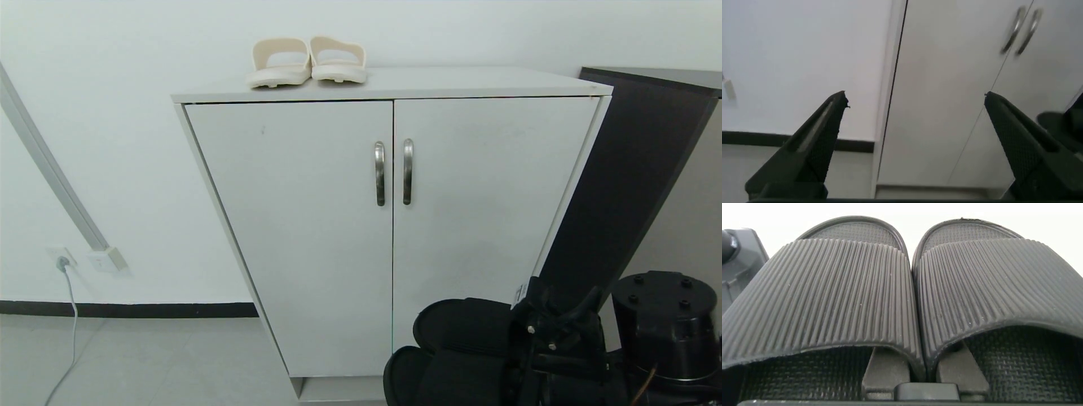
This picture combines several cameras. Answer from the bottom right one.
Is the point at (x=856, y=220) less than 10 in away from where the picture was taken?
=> Yes.
